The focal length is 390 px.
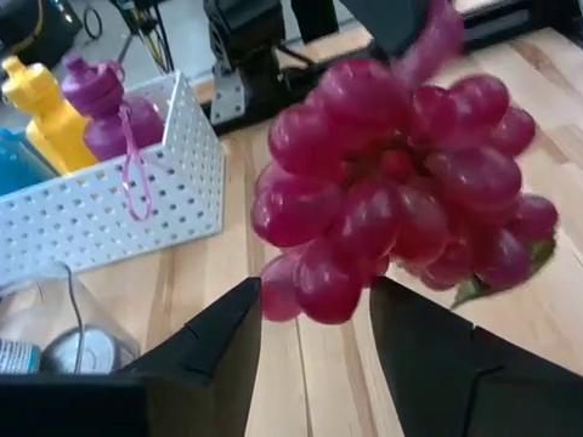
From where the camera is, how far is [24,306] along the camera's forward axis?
438mm

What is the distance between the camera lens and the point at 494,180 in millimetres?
97

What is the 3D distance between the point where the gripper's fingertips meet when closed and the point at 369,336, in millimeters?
210

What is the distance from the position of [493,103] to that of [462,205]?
0.026 meters

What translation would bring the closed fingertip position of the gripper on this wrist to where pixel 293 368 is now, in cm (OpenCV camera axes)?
(-0.6, 9.6, 19.2)

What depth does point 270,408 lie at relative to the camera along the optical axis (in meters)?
0.287

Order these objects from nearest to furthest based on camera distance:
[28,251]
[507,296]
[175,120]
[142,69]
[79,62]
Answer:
1. [507,296]
2. [79,62]
3. [175,120]
4. [28,251]
5. [142,69]

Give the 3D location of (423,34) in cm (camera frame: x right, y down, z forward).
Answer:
(3.5, -4.8, 10.4)

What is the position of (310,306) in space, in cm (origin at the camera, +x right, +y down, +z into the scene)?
(0.5, 2.2, 9.7)

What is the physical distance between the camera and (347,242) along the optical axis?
94 millimetres

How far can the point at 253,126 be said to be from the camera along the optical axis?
0.538m

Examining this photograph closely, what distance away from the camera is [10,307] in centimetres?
44.4

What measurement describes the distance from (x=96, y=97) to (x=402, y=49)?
0.980 feet

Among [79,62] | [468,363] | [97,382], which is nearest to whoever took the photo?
[97,382]

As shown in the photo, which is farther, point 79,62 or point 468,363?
point 79,62

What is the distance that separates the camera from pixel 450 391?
66 mm

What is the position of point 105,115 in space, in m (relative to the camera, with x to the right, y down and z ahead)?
(-0.164, -0.090, 0.342)

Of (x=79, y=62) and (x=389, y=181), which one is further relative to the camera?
(x=79, y=62)

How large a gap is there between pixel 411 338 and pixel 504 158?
54 mm

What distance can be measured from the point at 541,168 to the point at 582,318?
0.483ft

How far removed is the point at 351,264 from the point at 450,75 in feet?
1.523

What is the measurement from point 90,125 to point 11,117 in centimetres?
389.4

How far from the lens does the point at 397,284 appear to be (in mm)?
100

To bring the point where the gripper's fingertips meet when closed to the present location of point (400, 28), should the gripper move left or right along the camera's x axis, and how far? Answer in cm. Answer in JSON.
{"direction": "right", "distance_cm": 2.1}

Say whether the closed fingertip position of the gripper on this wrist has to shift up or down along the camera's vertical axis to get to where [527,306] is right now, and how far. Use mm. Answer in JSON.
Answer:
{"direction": "down", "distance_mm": 43}

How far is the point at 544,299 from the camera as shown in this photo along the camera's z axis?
28.0 cm

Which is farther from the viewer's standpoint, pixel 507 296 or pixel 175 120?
pixel 175 120
